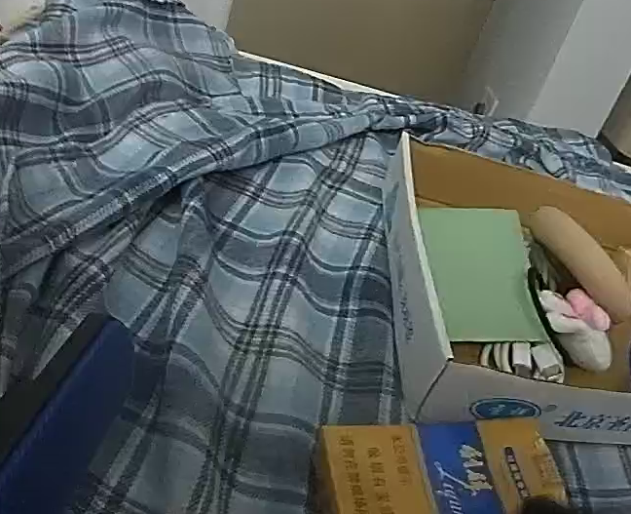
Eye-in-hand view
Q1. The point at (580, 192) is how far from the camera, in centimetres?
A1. 37.3 cm

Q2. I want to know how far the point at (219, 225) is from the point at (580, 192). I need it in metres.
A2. 0.237 m

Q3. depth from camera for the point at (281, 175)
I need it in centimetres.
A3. 35.2 cm

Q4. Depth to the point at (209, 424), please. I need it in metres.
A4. 0.205 m

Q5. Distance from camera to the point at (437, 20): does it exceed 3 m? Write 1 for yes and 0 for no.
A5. 0

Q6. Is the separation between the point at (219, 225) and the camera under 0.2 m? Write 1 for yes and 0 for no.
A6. 0

